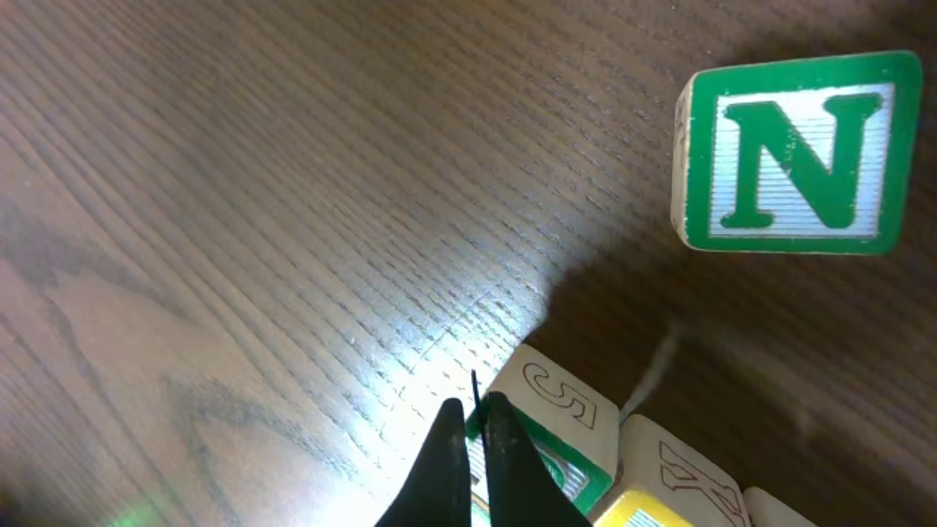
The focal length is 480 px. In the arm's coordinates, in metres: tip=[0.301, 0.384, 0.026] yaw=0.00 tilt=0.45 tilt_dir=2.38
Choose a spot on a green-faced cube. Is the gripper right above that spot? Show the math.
Green-faced cube: pixel (576, 472)
Going straight down, the gripper lands at: (506, 377)
Gap right in the image: about 0.022 m
Gap up in the image: about -0.006 m
Image right, in the arm's axes = (cos(yaw), sin(yaw)) = (cos(0.00), sin(0.00)) = (1.000, 0.000)
Image up, in the arm's axes = (-sin(yaw), cos(yaw)) = (0.000, 1.000)
Move = gap right * image right + gap up * image up = 0.022 * (1.000, 0.000) + (-0.006) * (0.000, 1.000) = (0.022, -0.006) m
Goal = tip + move = (0.301, 0.384) + (0.022, -0.006) = (0.323, 0.378) m
Length of the move = sqrt(0.022^2 + (-0.006)^2) = 0.023 m
Lined up (within 0.02 m)? 0.023 >= 0.02, so no
